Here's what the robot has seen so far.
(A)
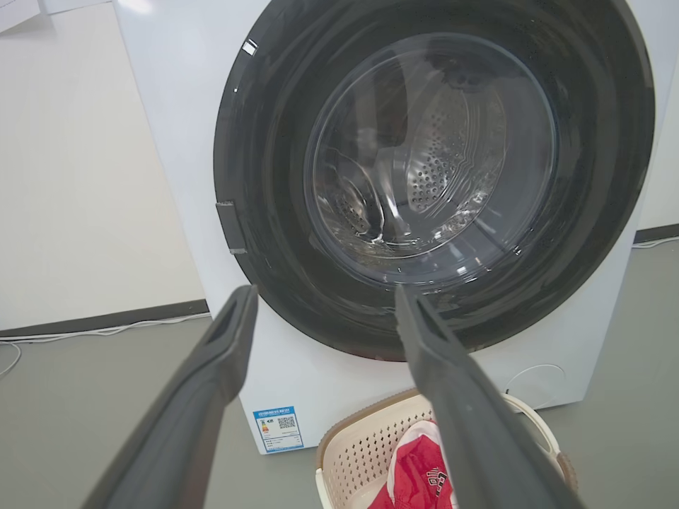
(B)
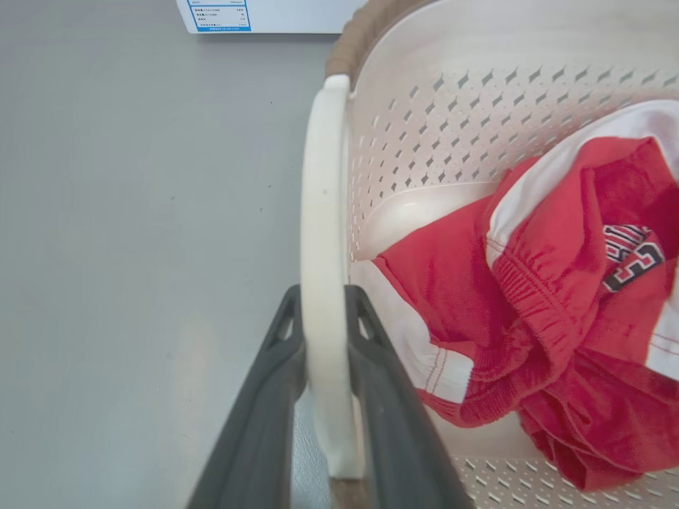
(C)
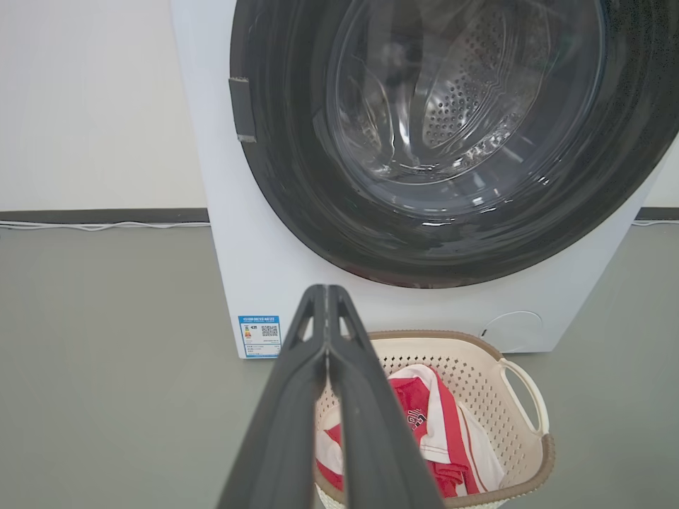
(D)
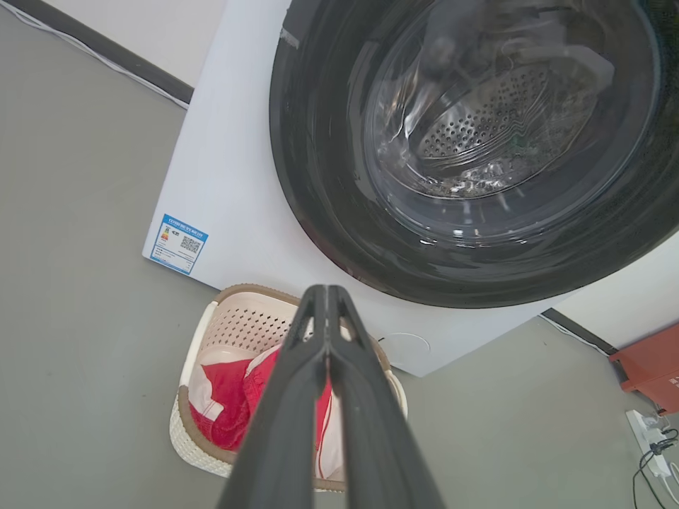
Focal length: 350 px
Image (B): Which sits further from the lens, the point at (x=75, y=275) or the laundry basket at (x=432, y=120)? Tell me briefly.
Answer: Looks like the point at (x=75, y=275).
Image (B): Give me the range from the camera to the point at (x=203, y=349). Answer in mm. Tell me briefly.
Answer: I'd say 371 millimetres.
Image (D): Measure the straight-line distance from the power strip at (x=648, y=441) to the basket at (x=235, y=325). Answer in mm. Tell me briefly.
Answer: Straight line: 1734 millimetres.
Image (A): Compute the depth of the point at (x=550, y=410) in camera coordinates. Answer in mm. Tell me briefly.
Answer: Close to 665 millimetres.
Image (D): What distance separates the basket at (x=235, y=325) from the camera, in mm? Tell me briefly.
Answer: Around 556 millimetres.
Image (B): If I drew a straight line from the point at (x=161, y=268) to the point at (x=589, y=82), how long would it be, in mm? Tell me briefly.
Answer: About 411 millimetres.
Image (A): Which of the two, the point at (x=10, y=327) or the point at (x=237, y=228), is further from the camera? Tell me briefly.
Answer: The point at (x=10, y=327) is the farther one.
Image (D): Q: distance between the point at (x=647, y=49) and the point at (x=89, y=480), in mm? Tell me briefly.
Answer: Looks like 751 millimetres.
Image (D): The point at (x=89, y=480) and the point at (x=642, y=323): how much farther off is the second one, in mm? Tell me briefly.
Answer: Close to 1195 millimetres.
